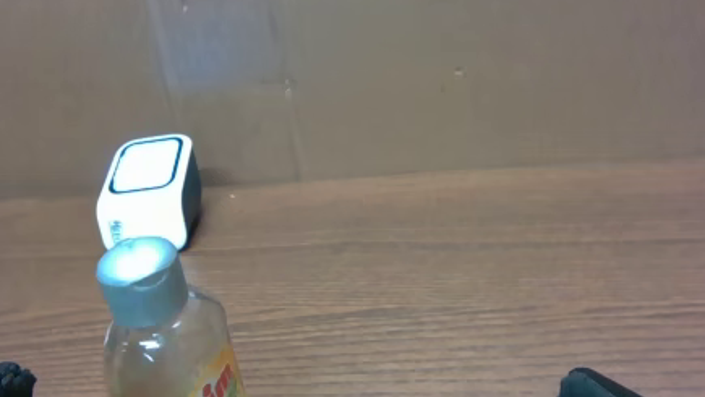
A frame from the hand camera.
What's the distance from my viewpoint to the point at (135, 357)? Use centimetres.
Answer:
About 20 cm.
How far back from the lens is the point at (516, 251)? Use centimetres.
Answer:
46 cm or so.
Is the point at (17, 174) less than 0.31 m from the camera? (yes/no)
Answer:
No
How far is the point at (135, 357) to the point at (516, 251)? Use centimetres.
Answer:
About 34 cm, straight-line.
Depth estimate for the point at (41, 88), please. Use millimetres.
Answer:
Close to 649 mm.
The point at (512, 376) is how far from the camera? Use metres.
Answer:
It's roughly 0.34 m from the lens.
